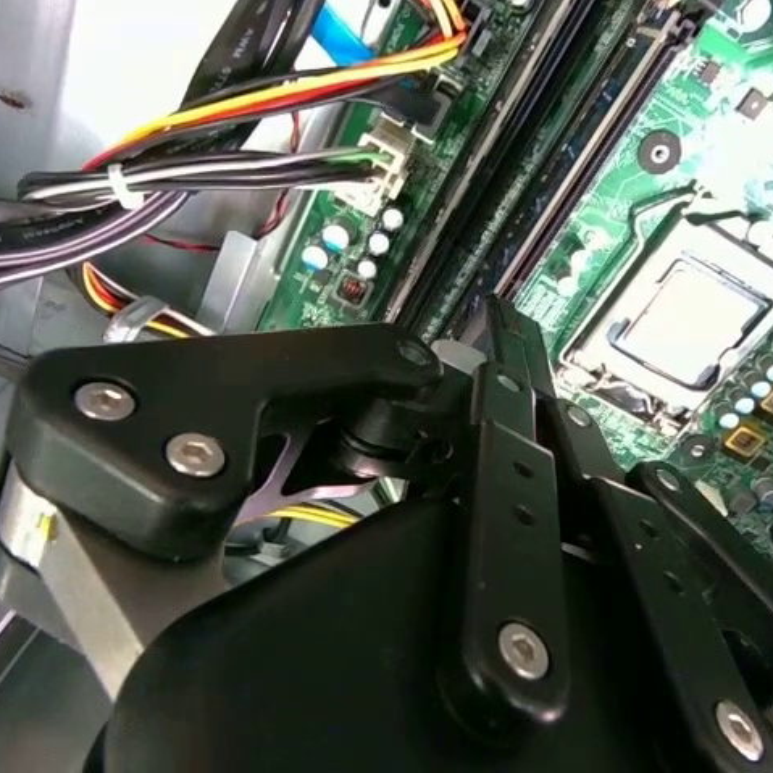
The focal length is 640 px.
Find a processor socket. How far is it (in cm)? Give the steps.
Location: (691, 305)
Opposite edges: (628, 386), (743, 242)
Size in the image = √((743 - 628)² + (386 - 242)²) = 184 px
Physical size ≈ 5.6 cm
Depth = focal length · physical size / size in the image = 640 · 5.6 / 184 = 19.5 cm
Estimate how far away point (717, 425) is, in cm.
22.3
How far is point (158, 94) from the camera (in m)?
0.197
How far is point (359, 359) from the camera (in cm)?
10.5
